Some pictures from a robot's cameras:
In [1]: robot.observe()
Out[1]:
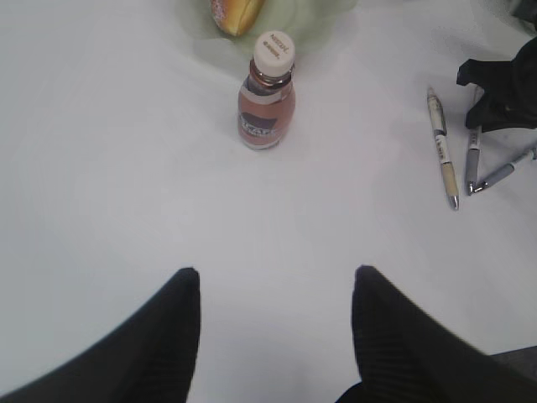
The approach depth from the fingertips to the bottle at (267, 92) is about 10.2 inches.
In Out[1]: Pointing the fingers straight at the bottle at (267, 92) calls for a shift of 0.2 inches left and 0.9 inches up.
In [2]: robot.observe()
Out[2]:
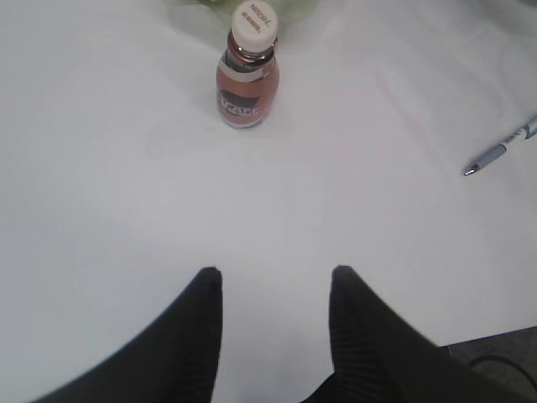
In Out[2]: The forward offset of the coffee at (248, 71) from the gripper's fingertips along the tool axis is 9.2 inches.
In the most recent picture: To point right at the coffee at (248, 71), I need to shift 0.8 inches left and 1.6 inches up.
